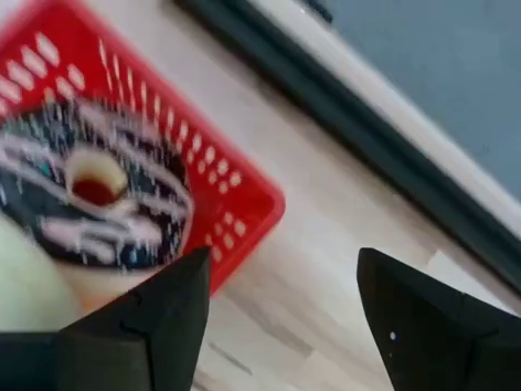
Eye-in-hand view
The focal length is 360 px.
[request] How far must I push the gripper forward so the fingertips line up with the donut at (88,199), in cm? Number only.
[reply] 2.2
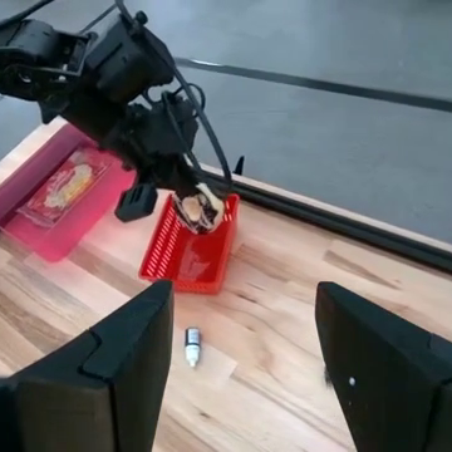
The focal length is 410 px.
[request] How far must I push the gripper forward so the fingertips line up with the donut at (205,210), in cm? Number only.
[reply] 43.0
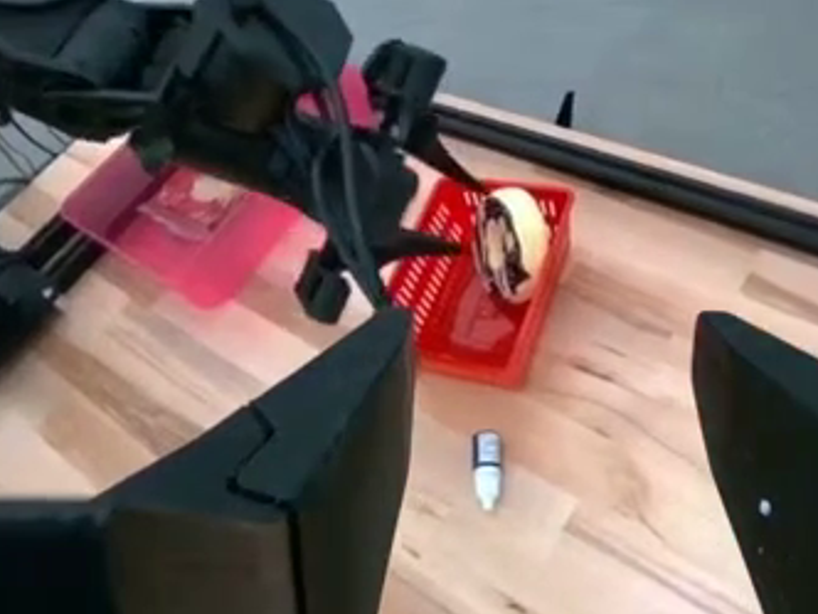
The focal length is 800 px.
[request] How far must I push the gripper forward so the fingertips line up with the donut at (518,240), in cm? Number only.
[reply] 41.6
